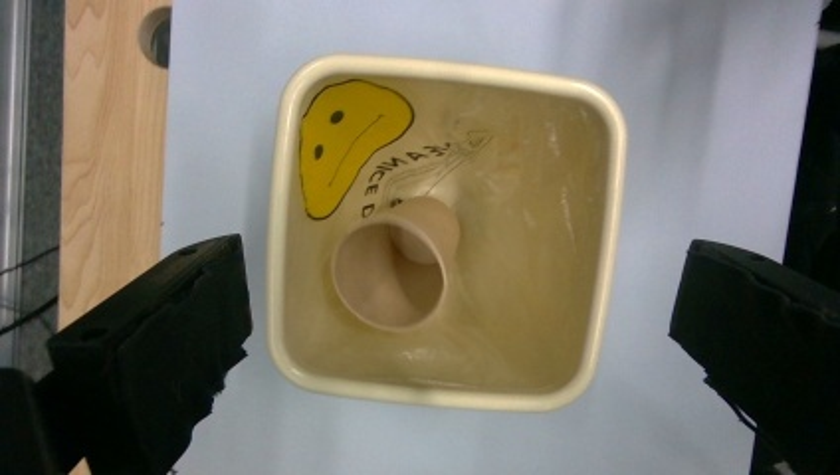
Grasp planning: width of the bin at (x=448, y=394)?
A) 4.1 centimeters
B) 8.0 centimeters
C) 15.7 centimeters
C) 15.7 centimeters
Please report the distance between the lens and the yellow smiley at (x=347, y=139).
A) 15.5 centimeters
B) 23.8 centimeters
B) 23.8 centimeters
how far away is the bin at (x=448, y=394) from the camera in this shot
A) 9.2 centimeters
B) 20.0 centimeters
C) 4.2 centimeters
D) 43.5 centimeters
B) 20.0 centimeters
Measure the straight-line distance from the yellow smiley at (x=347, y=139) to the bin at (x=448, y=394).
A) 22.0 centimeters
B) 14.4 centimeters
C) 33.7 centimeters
B) 14.4 centimeters
